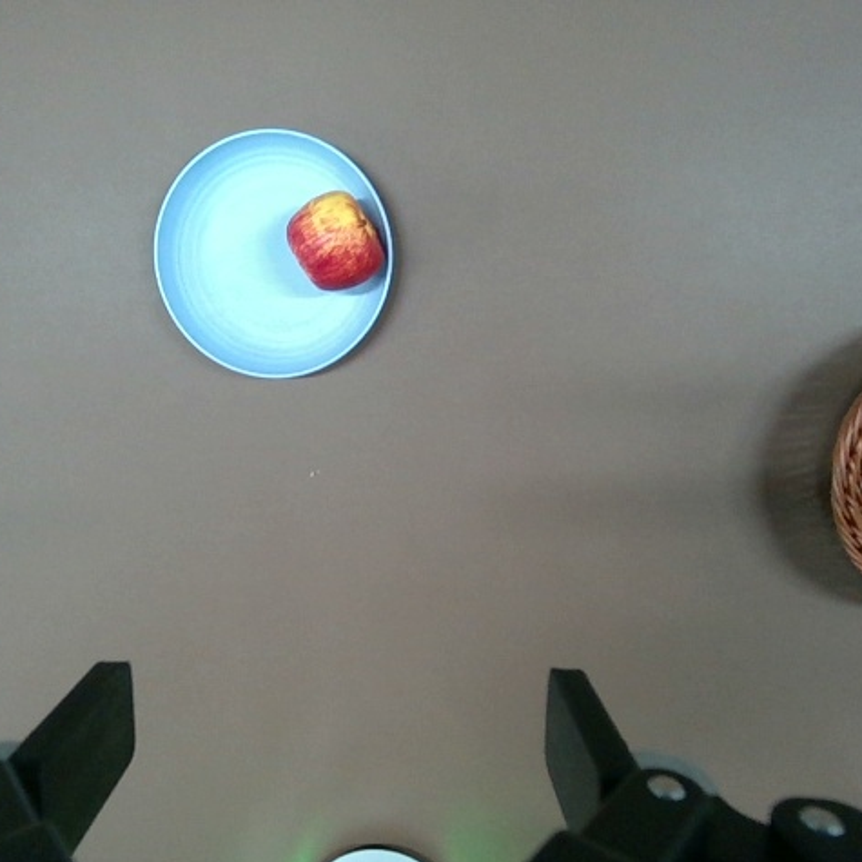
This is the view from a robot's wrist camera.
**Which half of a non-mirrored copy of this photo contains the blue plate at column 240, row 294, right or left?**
left

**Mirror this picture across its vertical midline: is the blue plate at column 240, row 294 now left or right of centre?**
right

